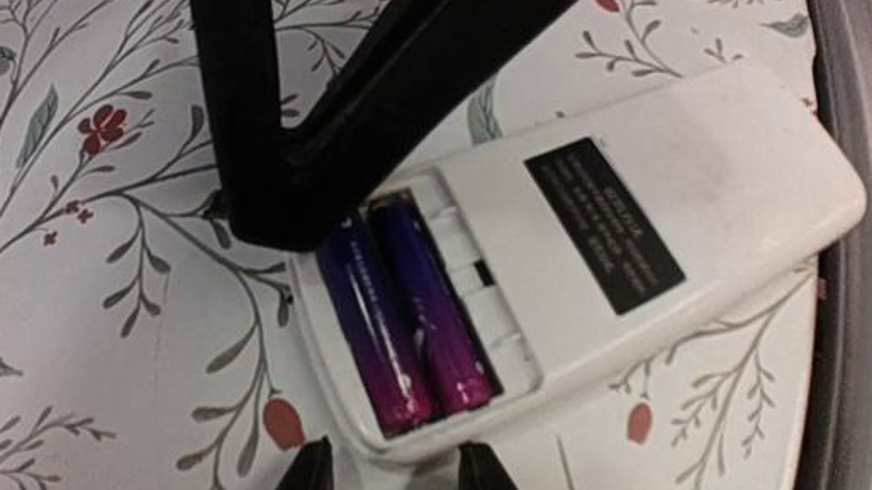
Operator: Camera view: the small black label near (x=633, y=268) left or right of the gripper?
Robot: Right
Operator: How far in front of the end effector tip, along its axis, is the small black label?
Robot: 2.4cm
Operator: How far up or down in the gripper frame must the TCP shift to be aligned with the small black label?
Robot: 2.6cm up
